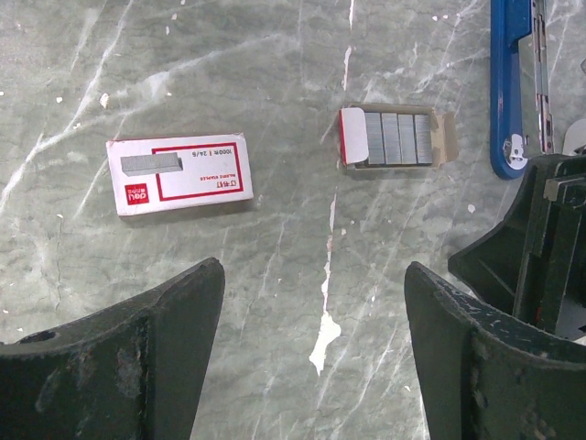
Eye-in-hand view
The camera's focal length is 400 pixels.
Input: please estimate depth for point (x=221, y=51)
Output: 0.234 metres.
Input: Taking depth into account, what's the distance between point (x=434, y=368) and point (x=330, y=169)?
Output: 0.168 metres.
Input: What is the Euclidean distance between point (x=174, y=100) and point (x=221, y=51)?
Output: 0.041 metres.
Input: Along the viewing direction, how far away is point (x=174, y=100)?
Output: 0.225 metres.
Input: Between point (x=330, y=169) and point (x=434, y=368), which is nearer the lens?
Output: Point (x=434, y=368).
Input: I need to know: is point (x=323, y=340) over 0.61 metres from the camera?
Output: No.
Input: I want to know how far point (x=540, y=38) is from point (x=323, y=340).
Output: 0.275 metres.
